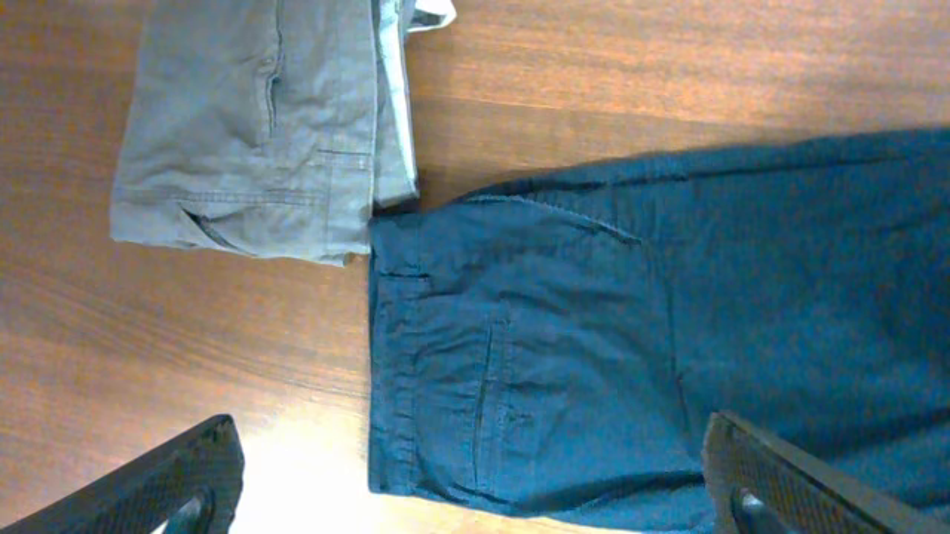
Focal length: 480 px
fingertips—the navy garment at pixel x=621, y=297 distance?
Around 30.2 cm.
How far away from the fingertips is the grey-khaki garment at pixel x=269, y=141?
Around 37.8 cm.
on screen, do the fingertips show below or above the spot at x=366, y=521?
Above.
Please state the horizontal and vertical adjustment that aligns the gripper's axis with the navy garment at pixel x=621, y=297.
11.3 cm to the right / 11.3 cm down.
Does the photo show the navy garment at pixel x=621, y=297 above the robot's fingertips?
Yes.
